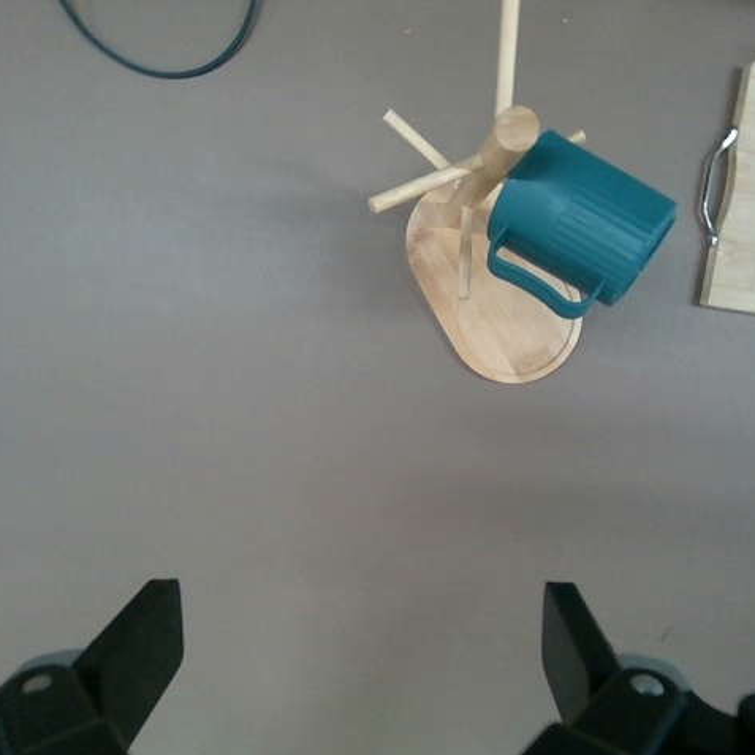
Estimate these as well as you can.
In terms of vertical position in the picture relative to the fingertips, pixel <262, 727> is further down.
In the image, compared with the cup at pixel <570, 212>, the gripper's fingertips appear lower.
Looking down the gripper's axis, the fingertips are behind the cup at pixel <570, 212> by 0.228 m.
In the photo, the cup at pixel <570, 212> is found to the right of the gripper.
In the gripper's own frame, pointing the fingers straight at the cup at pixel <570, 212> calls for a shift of 0.115 m to the right and 0.150 m up.
